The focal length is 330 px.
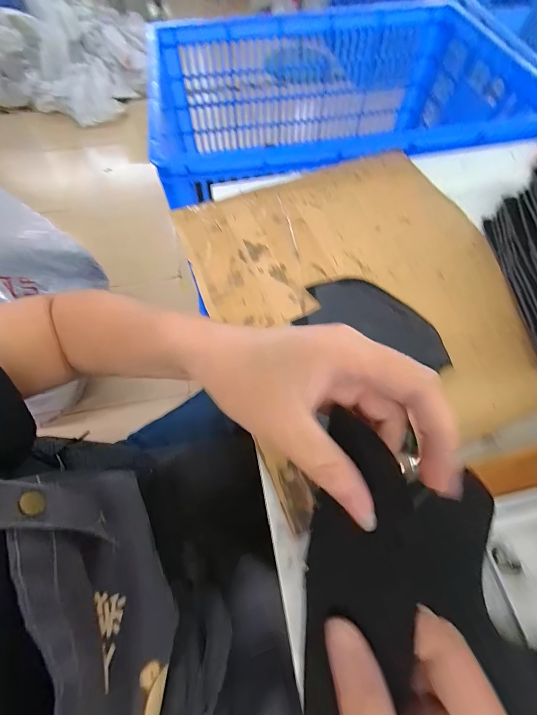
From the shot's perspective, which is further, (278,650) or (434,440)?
(278,650)

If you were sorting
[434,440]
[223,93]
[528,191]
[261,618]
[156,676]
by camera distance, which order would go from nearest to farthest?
[434,440]
[156,676]
[528,191]
[261,618]
[223,93]

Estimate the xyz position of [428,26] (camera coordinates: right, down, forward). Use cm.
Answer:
(36.9, -76.8, 69.9)

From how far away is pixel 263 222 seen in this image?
424 millimetres

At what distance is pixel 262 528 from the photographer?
44.2cm

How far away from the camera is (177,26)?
621 millimetres

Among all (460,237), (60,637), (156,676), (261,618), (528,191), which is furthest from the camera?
(261,618)

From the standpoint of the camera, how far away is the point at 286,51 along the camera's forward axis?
67.6 centimetres

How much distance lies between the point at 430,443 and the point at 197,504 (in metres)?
0.361

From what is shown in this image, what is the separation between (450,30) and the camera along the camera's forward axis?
702 mm

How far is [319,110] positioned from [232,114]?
22.7 centimetres

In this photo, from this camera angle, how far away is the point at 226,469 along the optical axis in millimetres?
468

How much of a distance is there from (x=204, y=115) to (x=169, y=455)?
80.9cm

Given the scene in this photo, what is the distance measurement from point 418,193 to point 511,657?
457 mm

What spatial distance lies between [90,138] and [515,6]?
1.942 m

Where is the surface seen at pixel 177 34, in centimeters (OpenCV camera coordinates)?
(-18.7, -66.9, 62.2)

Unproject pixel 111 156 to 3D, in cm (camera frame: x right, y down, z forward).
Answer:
(-87.0, -112.9, 173.9)

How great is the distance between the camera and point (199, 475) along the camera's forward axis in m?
0.455

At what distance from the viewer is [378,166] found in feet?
1.482

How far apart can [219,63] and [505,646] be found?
99.6 cm

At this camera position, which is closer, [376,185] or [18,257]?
[376,185]

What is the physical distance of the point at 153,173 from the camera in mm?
1662

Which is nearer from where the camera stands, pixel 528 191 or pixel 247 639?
pixel 528 191
